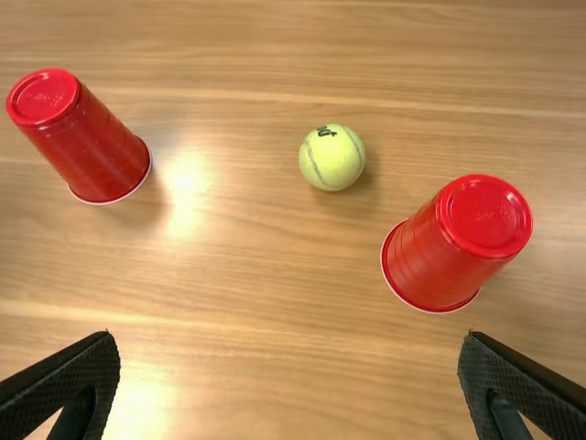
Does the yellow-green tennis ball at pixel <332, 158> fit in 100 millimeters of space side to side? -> yes
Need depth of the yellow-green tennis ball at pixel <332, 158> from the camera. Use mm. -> It's about 325 millimeters away.
